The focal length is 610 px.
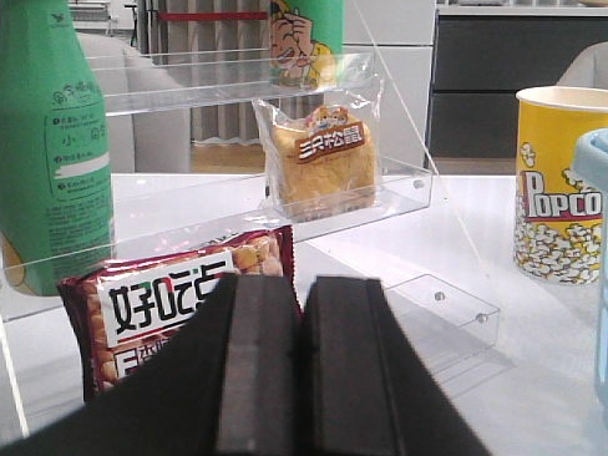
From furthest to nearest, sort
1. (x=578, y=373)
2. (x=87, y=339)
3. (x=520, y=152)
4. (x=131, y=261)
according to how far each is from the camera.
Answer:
(x=520, y=152)
(x=578, y=373)
(x=131, y=261)
(x=87, y=339)

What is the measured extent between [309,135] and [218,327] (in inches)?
13.86

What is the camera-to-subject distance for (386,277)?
2.050ft

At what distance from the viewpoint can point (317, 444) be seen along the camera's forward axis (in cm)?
7.2

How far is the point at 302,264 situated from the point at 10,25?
1.285 ft

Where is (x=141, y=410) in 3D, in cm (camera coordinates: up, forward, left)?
(-2.2, 7.5, 1.9)

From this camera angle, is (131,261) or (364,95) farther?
(364,95)

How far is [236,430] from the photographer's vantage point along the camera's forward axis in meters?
0.08

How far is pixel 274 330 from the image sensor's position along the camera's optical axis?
9.8 centimetres

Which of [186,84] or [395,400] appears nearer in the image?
[395,400]

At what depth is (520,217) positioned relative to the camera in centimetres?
62.1

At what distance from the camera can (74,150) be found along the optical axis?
338mm

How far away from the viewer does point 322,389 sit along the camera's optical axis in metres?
0.08

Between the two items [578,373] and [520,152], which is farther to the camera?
[520,152]

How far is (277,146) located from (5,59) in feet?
0.61

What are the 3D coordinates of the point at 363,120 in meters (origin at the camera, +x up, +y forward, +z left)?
(0.082, 0.460, -0.045)

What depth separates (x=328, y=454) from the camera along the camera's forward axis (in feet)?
0.23

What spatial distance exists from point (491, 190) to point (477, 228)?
0.534 feet

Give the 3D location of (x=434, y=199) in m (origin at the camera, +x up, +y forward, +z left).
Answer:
(0.039, 0.846, -0.180)

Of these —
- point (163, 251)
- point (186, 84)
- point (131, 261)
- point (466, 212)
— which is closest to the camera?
point (131, 261)

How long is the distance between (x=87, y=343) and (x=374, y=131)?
0.26 meters

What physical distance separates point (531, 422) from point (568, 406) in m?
0.04

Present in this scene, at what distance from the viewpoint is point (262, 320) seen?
0.329ft
